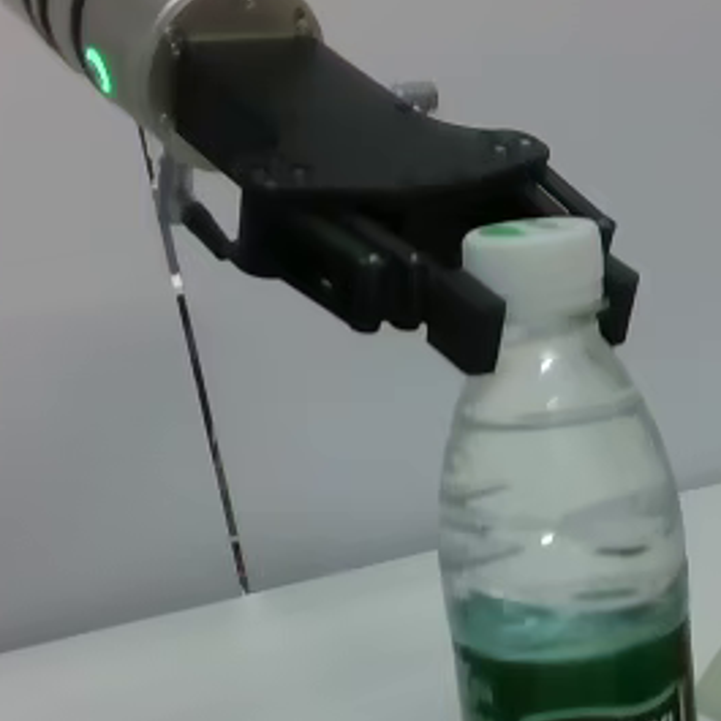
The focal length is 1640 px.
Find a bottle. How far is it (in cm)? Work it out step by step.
Pixel: (564, 561)
Opposite edges: (450, 609), (686, 592)
Size in pixels = sqrt((686 - 450)^2 + (609 - 592)^2) = 237 px
Actual size ≈ 5.8 cm
Depth = focal length * actual size / size in pixels = 1640 * 5.8 / 237 = 40.1 cm
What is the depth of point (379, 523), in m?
0.905
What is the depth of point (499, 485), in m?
0.389
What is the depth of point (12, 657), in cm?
81.8
